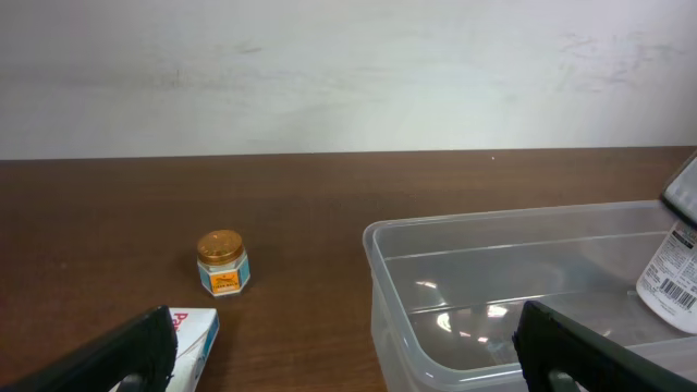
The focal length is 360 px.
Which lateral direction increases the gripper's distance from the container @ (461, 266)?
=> Left
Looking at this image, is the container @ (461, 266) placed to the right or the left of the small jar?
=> Right
